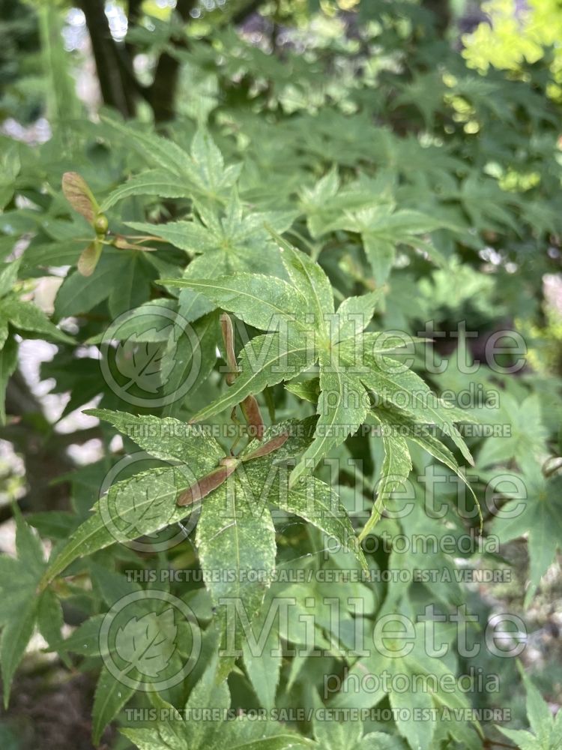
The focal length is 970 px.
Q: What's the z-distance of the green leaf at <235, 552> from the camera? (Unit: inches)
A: 7.4
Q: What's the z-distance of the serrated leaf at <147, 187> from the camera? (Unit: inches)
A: 9.3
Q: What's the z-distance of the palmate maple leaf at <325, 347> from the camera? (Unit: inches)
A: 8.2
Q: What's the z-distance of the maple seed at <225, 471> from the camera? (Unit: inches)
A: 7.8
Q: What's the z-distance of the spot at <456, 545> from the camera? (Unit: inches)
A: 10.6
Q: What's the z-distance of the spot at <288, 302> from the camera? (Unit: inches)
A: 8.3
